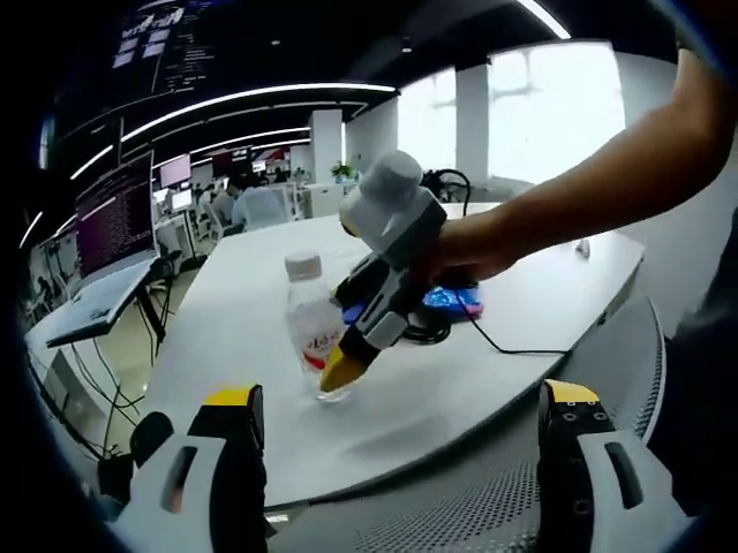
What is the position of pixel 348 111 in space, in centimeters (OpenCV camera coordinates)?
(-115.0, -453.7, 515.1)

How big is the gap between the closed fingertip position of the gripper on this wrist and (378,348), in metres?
0.07

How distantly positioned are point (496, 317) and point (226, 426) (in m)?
0.43

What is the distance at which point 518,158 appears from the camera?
233.6cm

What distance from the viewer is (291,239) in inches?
33.93

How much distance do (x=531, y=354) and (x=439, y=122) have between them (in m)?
4.02

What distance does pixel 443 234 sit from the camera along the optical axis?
0.19 meters

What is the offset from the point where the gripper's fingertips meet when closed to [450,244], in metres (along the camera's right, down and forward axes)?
(0.049, -0.082, 0.066)

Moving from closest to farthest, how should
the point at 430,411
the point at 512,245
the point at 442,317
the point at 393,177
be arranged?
the point at 393,177, the point at 512,245, the point at 430,411, the point at 442,317

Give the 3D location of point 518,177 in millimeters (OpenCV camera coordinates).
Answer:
(1496, -1267, 2436)

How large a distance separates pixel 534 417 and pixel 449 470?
130 millimetres

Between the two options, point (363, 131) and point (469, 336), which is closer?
point (469, 336)

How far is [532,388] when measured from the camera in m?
0.27

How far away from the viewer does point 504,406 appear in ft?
0.82

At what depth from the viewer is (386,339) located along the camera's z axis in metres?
0.19

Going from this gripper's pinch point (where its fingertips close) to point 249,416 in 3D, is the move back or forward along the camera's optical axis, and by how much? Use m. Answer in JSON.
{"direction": "back", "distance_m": 0.051}

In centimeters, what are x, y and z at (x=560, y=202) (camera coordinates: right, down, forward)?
(13.6, -6.7, 15.6)

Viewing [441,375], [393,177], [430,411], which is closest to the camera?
[393,177]

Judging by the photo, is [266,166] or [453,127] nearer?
[453,127]

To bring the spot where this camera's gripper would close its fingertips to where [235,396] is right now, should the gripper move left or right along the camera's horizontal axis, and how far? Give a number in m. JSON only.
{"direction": "left", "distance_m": 0.066}

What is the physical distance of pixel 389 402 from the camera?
0.27 meters

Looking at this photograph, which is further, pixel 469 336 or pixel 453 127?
pixel 453 127

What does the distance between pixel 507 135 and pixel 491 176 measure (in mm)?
612

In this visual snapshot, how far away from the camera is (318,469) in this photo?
0.601 feet

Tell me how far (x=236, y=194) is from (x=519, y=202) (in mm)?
2810

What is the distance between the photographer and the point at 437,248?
192mm

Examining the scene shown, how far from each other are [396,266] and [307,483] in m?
0.23
